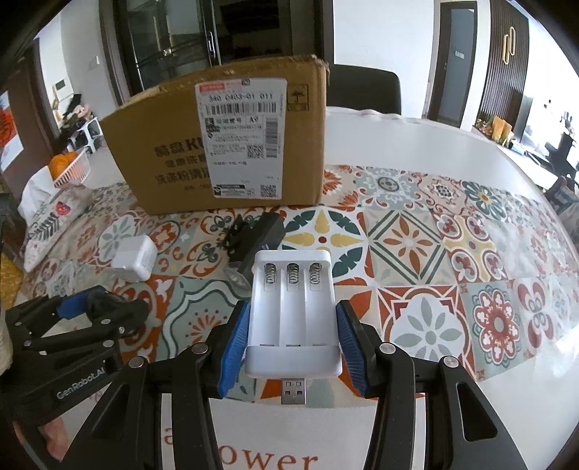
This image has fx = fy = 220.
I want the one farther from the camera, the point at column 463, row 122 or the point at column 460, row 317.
point at column 463, row 122
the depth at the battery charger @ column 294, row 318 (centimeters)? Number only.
11.7
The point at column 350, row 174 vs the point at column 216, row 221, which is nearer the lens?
point at column 216, row 221
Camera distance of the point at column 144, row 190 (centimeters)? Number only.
22.2
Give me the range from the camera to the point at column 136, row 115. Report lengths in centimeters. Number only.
14.4
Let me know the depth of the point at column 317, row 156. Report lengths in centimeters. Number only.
19.6
